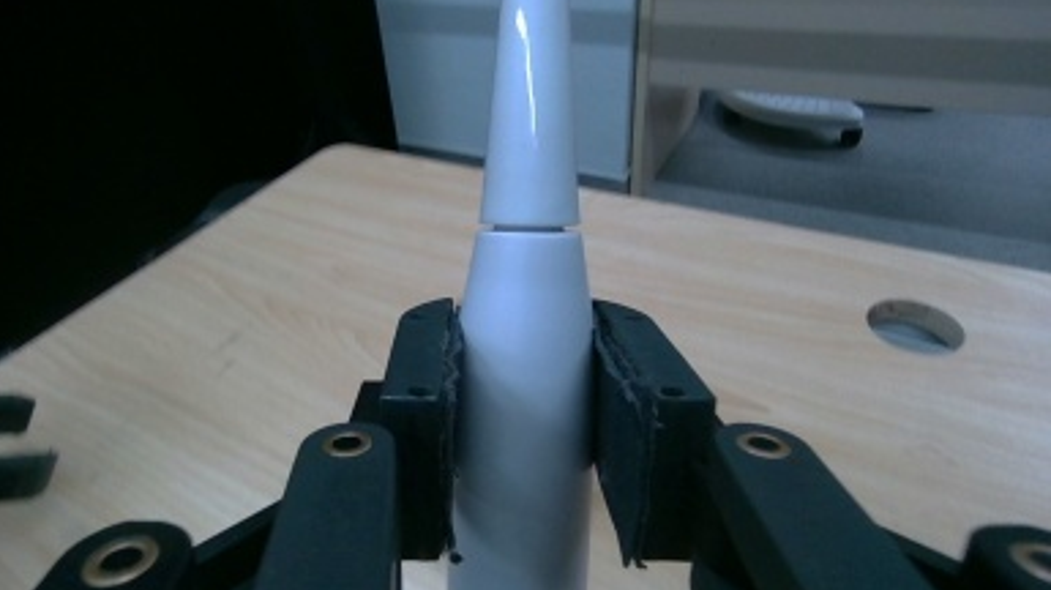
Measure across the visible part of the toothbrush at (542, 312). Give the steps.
Real size ~ 2.1 cm
Endpoints: (460, 309), (590, 315)
Size in pixels = sqrt((590 - 460)**2 + (315 - 309)**2) = 130 px
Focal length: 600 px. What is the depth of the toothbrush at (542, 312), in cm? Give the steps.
Distance from the camera = focal length * real size / size in pixels = 600 * 2.1 / 130 = 9.7 cm
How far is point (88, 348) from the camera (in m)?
0.43
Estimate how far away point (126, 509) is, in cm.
32.3
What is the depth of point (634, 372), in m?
0.08
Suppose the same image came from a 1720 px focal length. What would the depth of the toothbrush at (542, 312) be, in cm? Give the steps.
Distance from the camera = focal length * real size / size in pixels = 1720 * 2.1 / 130 = 27.8 cm
